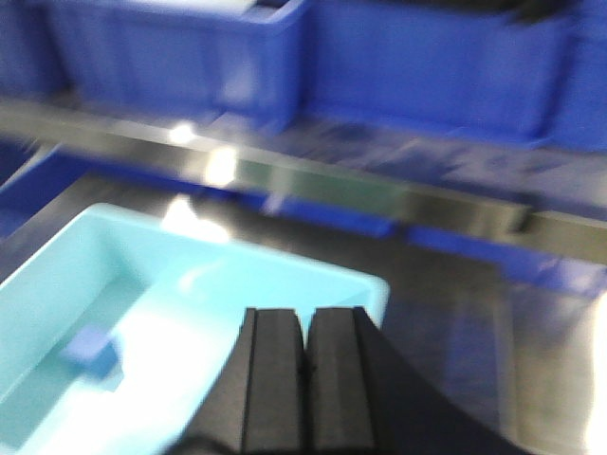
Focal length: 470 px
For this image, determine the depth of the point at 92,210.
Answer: 49.1 cm.
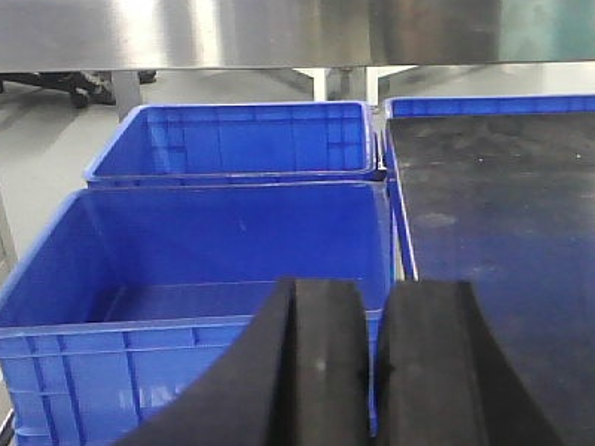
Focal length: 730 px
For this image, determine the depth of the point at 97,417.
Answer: 83.6 cm.
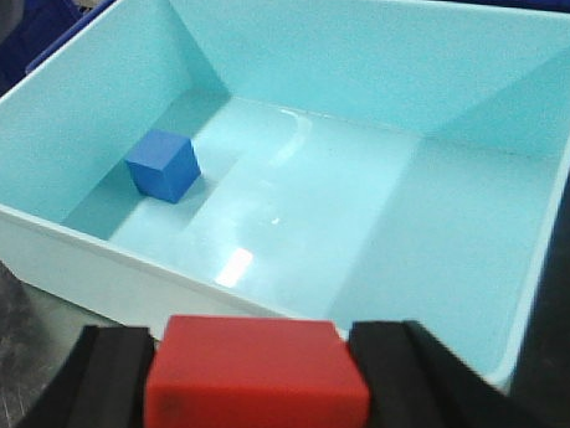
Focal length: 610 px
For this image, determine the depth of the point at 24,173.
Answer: 39.1 cm.
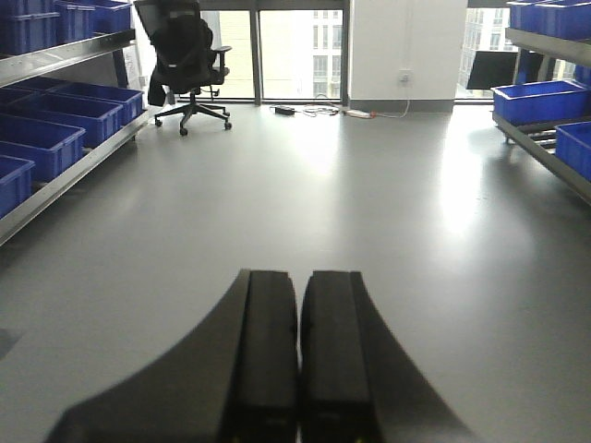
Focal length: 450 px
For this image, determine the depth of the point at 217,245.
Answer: 198.8 cm.
